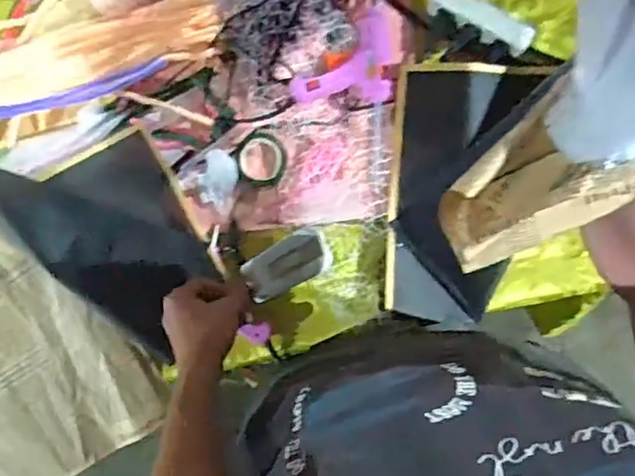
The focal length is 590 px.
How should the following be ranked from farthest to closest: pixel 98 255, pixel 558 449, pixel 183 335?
pixel 98 255, pixel 183 335, pixel 558 449

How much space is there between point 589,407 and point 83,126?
1.967 ft

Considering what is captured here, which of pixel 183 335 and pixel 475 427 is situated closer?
pixel 475 427

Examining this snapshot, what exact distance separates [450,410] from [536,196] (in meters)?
0.170

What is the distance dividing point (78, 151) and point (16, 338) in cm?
24.5

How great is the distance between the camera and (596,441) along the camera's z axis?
338 millimetres

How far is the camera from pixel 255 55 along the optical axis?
2.296ft

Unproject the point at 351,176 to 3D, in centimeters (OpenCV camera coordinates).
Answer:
(3.5, -6.7, 68.1)

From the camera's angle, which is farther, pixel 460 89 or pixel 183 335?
pixel 460 89

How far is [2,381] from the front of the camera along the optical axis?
0.700m

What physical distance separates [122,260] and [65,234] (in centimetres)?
7.1

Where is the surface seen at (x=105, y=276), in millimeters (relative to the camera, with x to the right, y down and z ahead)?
(-251, 46, 672)

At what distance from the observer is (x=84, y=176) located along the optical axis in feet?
2.166

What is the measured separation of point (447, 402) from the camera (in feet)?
1.230

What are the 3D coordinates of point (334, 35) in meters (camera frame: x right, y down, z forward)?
(0.016, -0.226, 0.700)

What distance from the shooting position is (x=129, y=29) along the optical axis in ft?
2.315

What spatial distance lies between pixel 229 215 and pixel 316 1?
0.255m

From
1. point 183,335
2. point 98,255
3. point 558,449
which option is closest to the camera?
point 558,449

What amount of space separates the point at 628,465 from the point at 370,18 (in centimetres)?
53.7

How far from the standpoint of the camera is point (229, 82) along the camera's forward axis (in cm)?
70.3

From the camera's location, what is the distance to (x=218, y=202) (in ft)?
2.225

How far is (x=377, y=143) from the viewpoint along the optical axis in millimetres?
680
